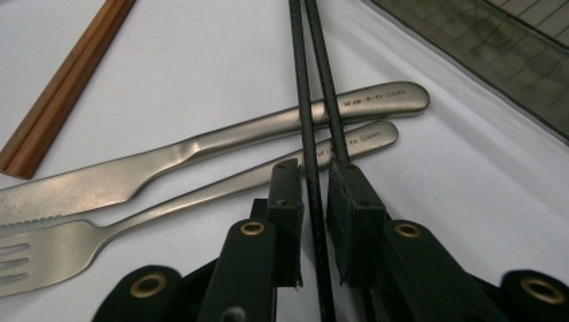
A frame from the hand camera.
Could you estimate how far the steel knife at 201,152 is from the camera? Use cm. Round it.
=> 13 centimetres
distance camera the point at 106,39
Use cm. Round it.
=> 16 centimetres
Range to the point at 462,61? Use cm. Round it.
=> 14 centimetres
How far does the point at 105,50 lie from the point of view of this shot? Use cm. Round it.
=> 16 centimetres
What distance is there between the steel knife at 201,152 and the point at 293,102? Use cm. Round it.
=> 5 centimetres
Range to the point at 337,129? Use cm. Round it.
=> 12 centimetres
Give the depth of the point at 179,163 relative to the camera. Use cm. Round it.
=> 12 centimetres
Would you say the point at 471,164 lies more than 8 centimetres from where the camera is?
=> yes
